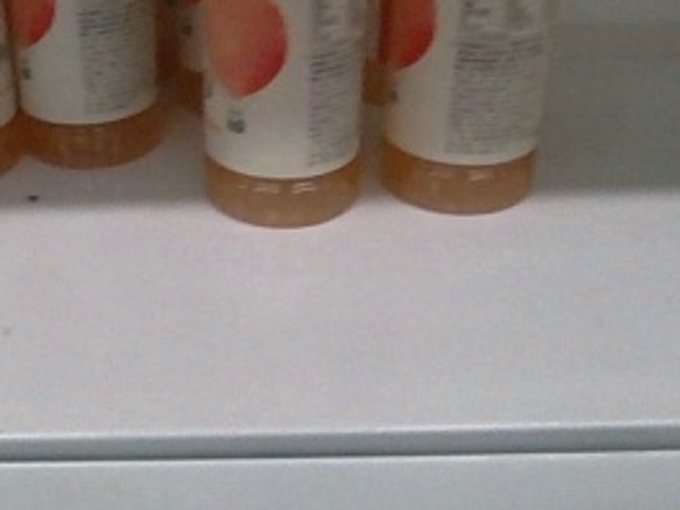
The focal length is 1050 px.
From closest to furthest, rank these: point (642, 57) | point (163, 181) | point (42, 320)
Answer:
point (42, 320)
point (163, 181)
point (642, 57)

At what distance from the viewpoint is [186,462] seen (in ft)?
1.01

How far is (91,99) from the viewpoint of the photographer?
422 mm

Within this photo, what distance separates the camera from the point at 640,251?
0.41m

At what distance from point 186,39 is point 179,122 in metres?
0.04

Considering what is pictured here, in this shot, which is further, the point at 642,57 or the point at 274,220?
the point at 642,57

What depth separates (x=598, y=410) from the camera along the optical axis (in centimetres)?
32.6

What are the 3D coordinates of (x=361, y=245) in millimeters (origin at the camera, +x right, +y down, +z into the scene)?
(7, -3, 400)

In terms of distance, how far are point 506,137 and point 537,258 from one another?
48 millimetres

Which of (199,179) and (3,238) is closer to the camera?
(3,238)

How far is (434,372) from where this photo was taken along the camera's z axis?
1.107 feet

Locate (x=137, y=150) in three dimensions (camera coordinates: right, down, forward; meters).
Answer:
(-0.089, -0.045, 0.446)

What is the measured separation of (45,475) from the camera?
0.30 meters

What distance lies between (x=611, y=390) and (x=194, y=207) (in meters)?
0.18

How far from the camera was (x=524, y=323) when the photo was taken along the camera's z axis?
0.36 metres

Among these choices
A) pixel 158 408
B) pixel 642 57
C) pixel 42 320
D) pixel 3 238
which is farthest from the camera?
pixel 642 57

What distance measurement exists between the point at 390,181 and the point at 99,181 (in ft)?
0.40

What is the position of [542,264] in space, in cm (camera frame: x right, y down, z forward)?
(7.3, 0.4, 39.5)

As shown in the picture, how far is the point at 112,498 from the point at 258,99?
153mm

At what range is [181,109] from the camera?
1.584ft

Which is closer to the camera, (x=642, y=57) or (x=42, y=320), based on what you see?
(x=42, y=320)

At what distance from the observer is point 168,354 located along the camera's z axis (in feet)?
1.11

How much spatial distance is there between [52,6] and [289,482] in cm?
21.3
